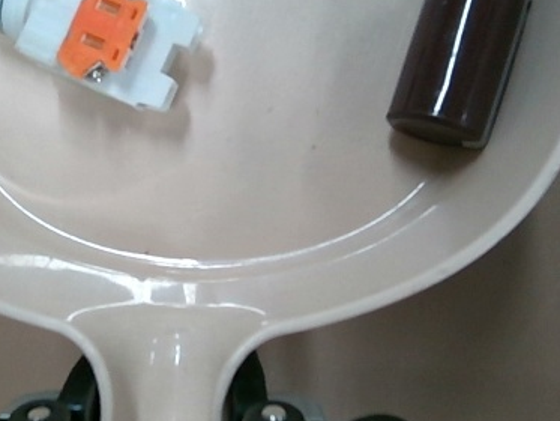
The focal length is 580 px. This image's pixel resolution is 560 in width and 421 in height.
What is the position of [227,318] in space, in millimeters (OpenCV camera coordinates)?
(-14, 28, 156)

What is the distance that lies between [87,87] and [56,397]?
12.3 centimetres

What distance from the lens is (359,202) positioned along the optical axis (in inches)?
8.02

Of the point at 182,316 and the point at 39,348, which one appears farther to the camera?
the point at 39,348

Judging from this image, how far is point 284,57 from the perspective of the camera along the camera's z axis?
0.212 m

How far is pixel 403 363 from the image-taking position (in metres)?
0.281

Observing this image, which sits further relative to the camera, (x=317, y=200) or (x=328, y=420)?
(x=328, y=420)

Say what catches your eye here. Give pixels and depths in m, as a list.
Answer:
- dustpan (174,256): 0.200 m

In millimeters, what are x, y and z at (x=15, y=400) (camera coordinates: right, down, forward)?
(-136, 98, 291)

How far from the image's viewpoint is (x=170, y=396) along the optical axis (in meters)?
0.135

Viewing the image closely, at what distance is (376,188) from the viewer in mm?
204

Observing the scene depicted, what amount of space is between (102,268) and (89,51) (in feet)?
0.242

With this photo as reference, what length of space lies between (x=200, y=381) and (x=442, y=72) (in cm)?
11.9

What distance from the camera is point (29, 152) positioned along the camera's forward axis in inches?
7.99

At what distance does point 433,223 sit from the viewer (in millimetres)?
182

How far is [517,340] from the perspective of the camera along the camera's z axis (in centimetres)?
27.9

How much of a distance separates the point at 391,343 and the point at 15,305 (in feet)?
0.616

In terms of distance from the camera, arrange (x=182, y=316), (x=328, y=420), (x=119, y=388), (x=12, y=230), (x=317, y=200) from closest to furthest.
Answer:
(x=119, y=388) → (x=182, y=316) → (x=12, y=230) → (x=317, y=200) → (x=328, y=420)
